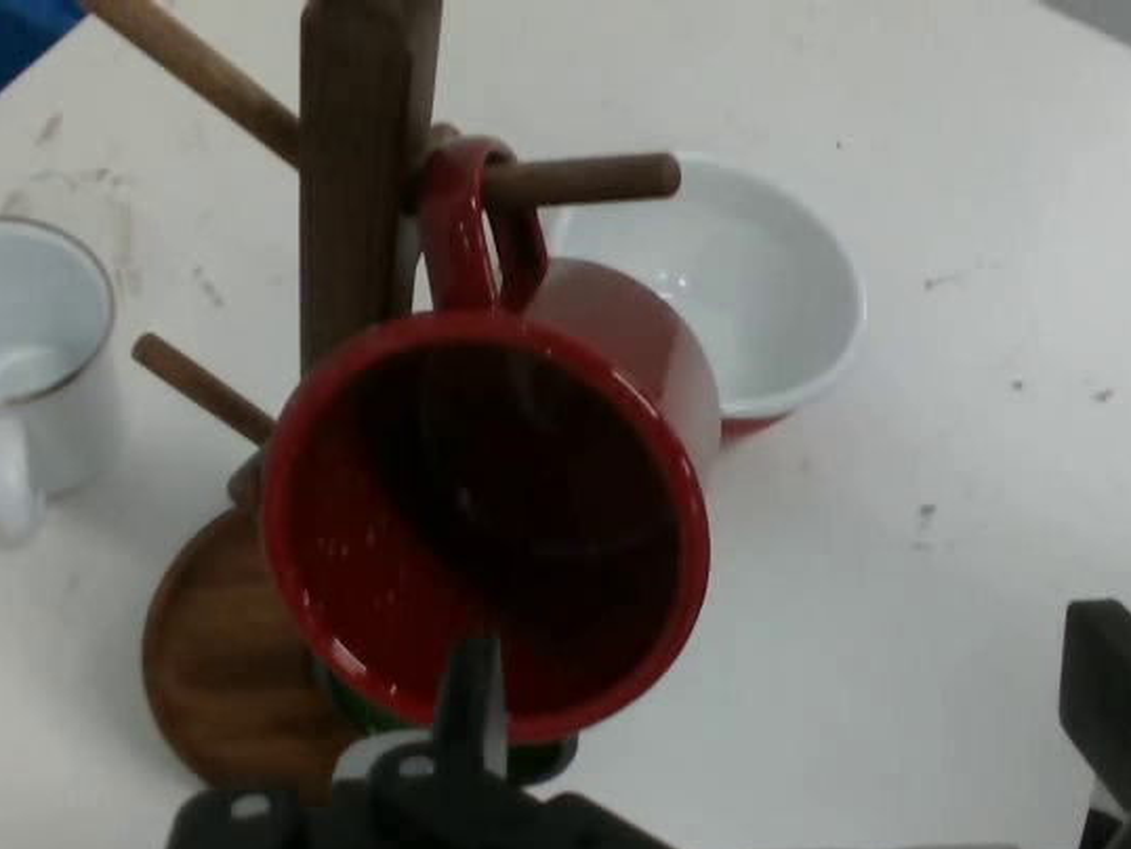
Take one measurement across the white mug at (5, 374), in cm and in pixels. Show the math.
True span ≈ 12.3 cm
Endpoints: (1, 216), (11, 542)
Span in the image = √((11 − 1)² + (542 − 216)²) = 326 px
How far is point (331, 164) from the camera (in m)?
0.264
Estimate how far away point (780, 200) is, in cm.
59.7
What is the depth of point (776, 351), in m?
0.589
